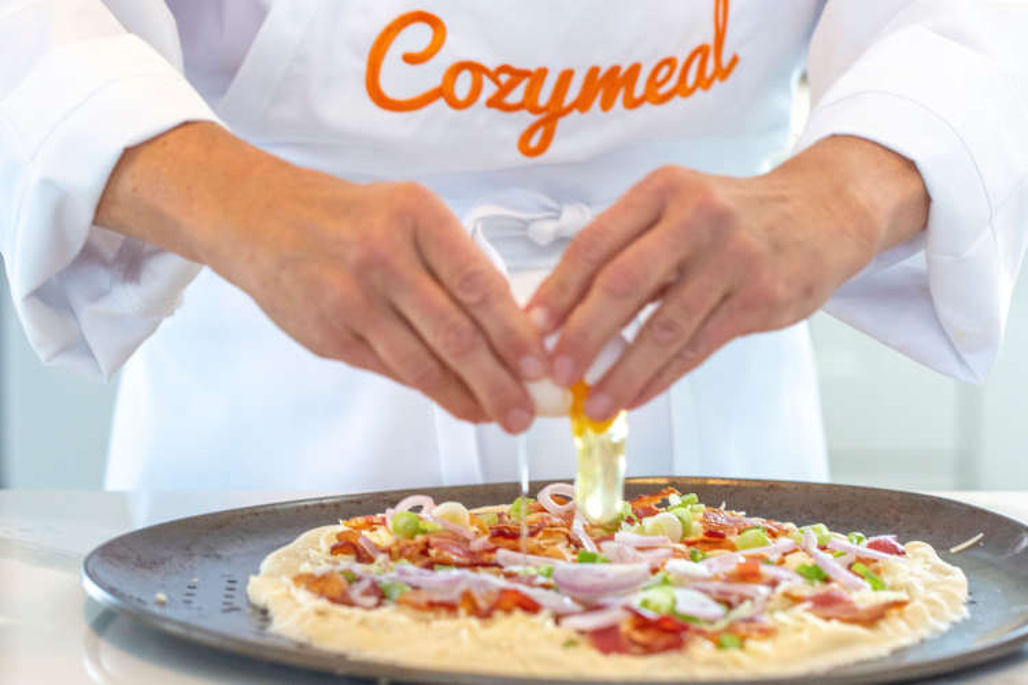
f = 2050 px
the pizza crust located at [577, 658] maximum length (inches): 11.3
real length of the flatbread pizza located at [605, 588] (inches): 12.0
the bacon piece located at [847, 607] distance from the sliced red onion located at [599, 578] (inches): 4.1
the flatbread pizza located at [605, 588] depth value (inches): 33.7
